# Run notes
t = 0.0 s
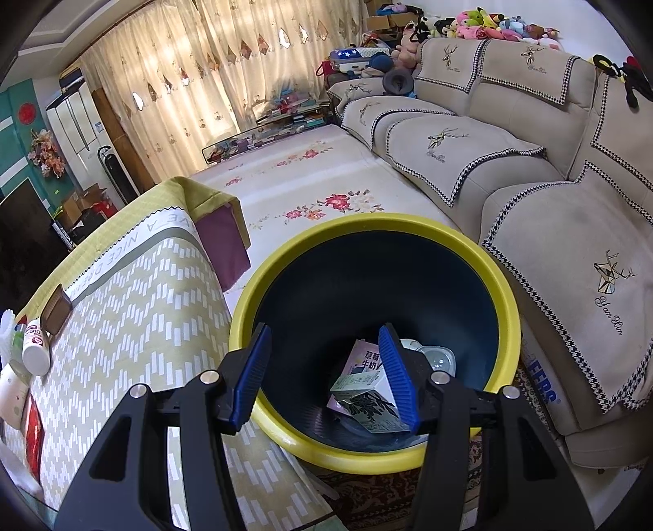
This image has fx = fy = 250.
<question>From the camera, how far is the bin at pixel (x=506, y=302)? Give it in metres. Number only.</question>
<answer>0.156</answer>
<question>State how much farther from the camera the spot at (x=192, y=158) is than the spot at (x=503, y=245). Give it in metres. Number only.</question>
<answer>1.746</answer>
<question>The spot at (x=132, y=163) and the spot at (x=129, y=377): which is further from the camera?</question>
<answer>spot at (x=132, y=163)</answer>
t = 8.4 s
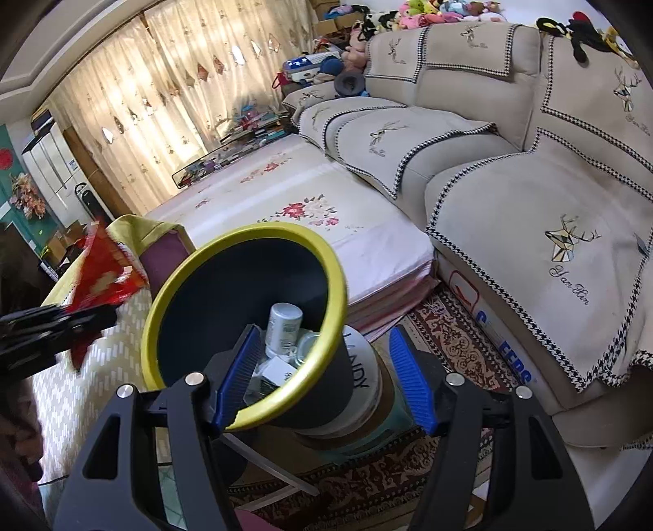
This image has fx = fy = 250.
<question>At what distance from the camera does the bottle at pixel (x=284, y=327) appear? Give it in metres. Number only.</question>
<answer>0.343</answer>
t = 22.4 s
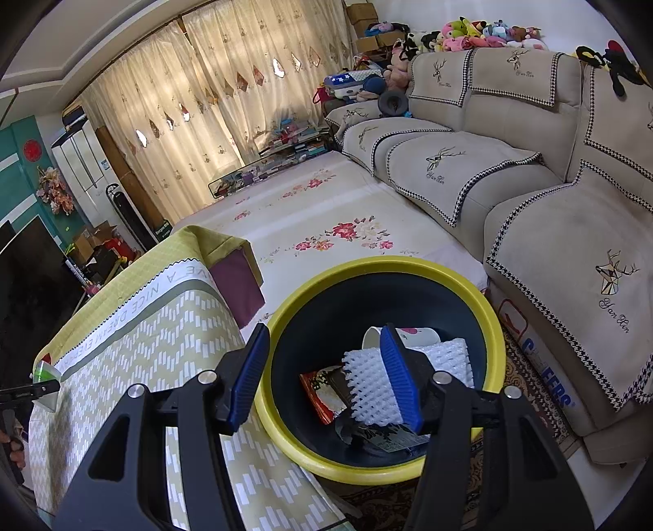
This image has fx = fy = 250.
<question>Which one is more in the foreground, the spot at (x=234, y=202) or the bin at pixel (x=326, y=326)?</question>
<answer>bin at pixel (x=326, y=326)</answer>
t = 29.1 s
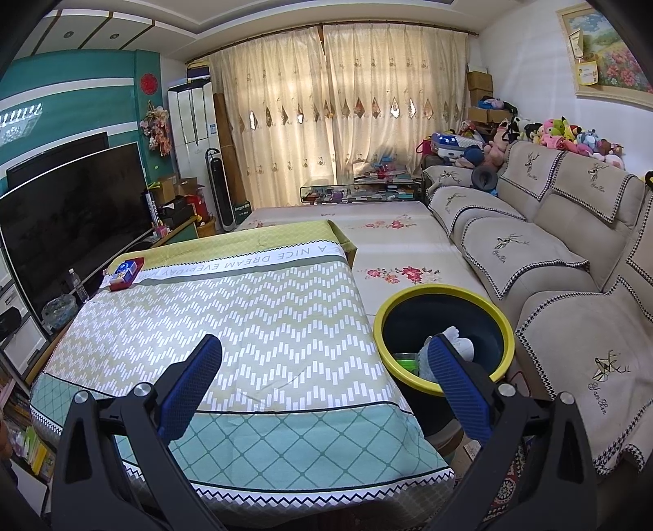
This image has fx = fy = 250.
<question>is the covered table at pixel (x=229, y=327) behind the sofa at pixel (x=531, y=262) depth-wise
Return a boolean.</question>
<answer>False</answer>
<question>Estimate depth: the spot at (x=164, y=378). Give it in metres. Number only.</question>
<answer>0.071</answer>
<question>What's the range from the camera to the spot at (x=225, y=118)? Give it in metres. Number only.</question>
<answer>2.448</answer>
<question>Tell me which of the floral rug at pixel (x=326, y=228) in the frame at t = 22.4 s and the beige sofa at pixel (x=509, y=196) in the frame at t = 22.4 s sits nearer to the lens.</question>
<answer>beige sofa</answer>
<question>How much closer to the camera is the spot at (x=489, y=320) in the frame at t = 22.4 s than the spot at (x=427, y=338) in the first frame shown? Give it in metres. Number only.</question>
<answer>0.097</answer>
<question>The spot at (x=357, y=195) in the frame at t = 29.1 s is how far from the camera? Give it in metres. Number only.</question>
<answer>2.524</answer>
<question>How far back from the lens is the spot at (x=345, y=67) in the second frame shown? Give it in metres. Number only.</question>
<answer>1.565</answer>
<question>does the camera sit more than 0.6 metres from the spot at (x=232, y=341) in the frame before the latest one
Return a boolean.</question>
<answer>False</answer>
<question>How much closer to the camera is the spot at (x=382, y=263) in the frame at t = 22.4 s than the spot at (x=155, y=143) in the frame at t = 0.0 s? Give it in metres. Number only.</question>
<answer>1.730</answer>
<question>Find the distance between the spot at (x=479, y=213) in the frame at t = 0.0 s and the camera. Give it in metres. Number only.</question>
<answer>0.671</answer>
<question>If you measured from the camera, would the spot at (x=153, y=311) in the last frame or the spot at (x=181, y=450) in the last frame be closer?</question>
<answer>spot at (x=181, y=450) in the last frame</answer>
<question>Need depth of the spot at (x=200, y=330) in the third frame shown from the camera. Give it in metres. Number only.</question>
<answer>0.225</answer>
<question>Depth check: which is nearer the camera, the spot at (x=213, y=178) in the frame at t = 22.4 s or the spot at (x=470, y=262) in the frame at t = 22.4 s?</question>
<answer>spot at (x=470, y=262) in the frame at t = 22.4 s</answer>
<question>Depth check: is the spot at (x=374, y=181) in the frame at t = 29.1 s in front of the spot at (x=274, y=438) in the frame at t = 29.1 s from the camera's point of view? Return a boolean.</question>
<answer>False</answer>
